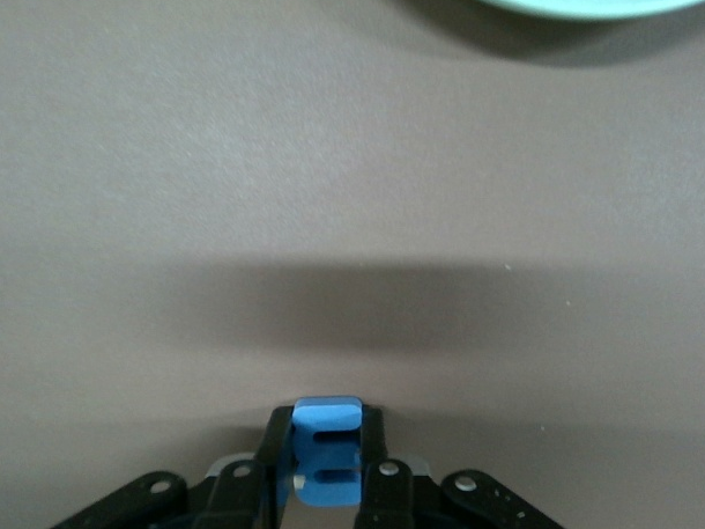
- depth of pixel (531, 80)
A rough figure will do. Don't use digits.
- fifteen centimetres
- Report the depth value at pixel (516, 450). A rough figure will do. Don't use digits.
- seventeen centimetres
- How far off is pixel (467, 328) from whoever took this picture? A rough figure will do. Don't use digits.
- sixteen centimetres
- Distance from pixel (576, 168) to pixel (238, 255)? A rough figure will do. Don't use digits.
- twelve centimetres
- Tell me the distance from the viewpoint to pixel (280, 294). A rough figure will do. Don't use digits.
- sixteen centimetres
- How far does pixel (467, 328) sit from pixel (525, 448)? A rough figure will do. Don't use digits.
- five centimetres
